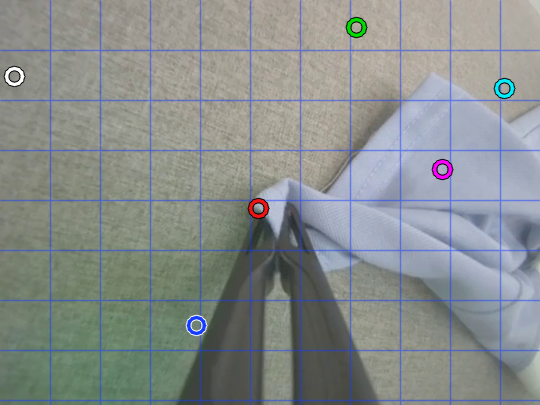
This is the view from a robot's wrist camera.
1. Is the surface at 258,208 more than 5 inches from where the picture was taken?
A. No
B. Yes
A. No
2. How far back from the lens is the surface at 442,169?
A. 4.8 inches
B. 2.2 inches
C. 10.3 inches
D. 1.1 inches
A. 4.8 inches
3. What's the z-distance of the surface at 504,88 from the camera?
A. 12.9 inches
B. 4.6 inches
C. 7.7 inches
C. 7.7 inches
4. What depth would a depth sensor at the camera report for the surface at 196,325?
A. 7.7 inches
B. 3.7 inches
B. 3.7 inches
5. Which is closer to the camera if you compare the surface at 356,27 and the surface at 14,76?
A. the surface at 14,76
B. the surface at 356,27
A. the surface at 14,76
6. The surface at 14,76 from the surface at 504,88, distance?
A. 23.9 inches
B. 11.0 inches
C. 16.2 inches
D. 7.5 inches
B. 11.0 inches
